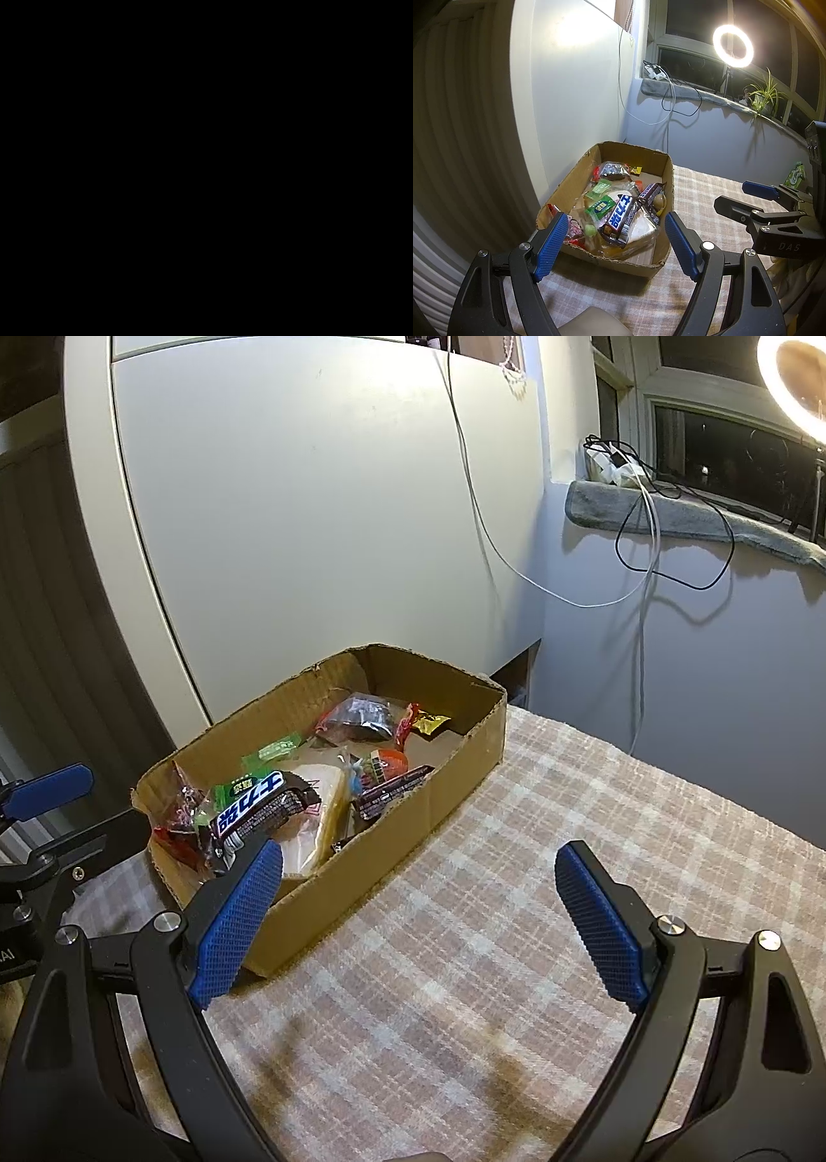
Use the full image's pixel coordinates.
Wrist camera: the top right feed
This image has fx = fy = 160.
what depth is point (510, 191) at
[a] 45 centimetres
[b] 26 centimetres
b
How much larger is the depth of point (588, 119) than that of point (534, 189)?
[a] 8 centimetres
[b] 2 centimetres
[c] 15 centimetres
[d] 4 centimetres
c
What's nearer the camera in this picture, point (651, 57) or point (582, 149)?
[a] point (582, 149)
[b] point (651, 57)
a
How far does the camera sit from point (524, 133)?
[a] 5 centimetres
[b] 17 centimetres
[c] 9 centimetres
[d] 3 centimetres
b
